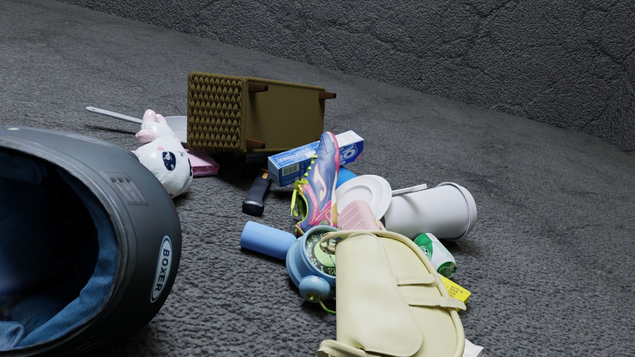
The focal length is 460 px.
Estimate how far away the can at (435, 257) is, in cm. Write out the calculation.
Edge pixels: (421, 233), (453, 274)
True span across the line of sight ~ 10.2 cm
Span in pixels = sqrt((453 - 421)**2 + (274 - 233)**2) = 52 px
Depth = focal length * true span / span in pixels = 460 * 10.2 / 52 = 90.2 cm
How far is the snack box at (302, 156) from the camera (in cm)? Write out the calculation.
Edge pixels: (269, 174), (363, 142)
True span across the line of sight ~ 22.5 cm
Span in pixels = sqrt((363 - 269)**2 + (174 - 142)**2) = 99 px
Depth = focal length * true span / span in pixels = 460 * 22.5 / 99 = 104.5 cm
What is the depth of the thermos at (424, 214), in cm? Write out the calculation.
Edge pixels: (384, 215), (477, 216)
True span across the line of sight ~ 19.9 cm
Span in pixels = sqrt((477 - 384)**2 + (216 - 215)**2) = 93 px
Depth = focal length * true span / span in pixels = 460 * 19.9 / 93 = 98.4 cm
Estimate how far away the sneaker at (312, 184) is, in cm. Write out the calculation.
Edge pixels: (323, 132), (320, 225)
True span across the line of sight ~ 18.6 cm
Span in pixels = sqrt((323 - 320)**2 + (225 - 132)**2) = 93 px
Depth = focal length * true span / span in pixels = 460 * 18.6 / 93 = 92.0 cm
